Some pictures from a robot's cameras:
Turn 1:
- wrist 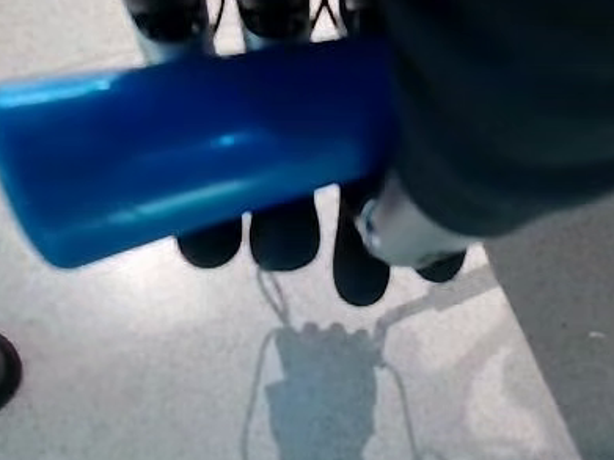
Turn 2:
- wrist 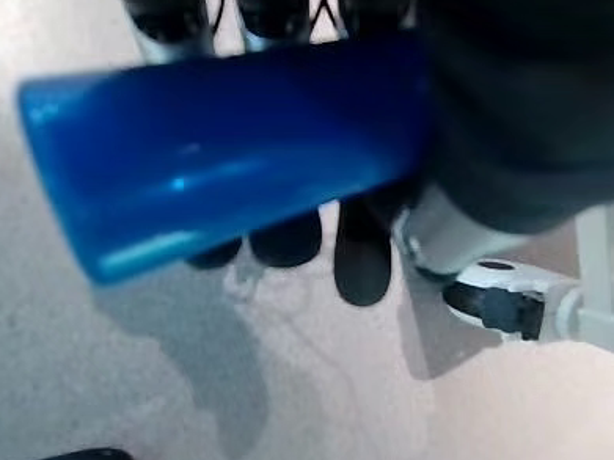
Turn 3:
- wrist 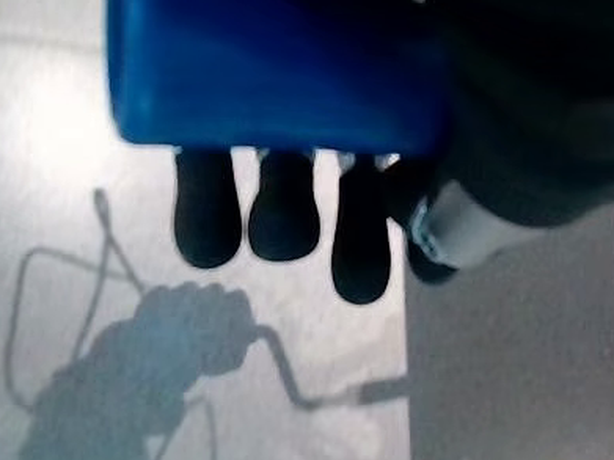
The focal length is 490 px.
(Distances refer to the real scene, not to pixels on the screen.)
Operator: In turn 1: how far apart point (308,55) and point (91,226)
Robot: 2 inches
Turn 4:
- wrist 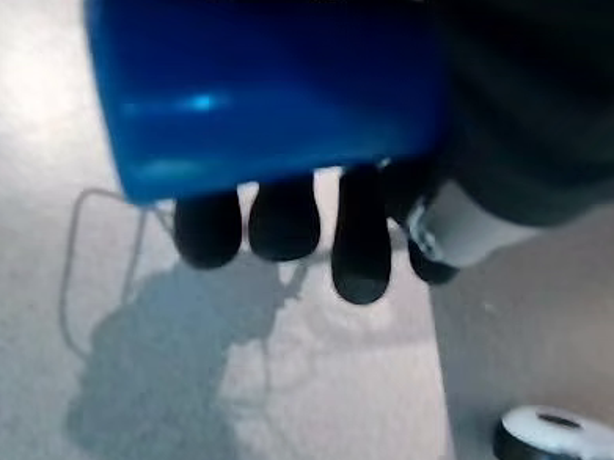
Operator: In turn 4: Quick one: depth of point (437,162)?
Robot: 4 inches
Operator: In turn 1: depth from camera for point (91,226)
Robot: 4 inches
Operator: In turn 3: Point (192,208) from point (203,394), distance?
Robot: 13 inches
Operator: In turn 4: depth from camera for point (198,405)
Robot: 16 inches
